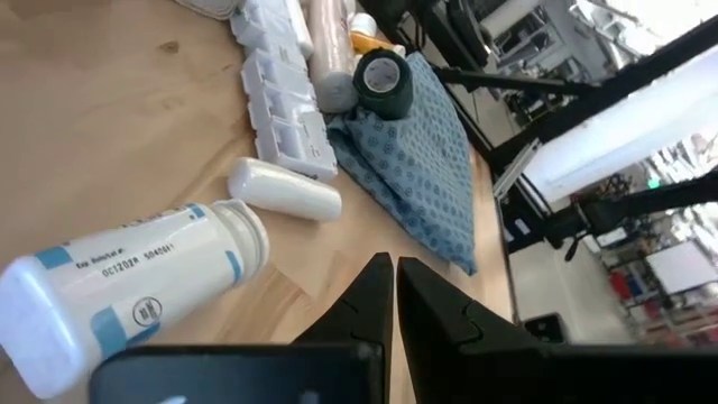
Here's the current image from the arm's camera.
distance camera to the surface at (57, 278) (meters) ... 0.094
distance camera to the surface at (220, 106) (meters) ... 0.231
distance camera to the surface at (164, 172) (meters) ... 0.181
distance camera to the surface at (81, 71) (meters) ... 0.174
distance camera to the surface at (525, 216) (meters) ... 0.881
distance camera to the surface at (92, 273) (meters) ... 0.101
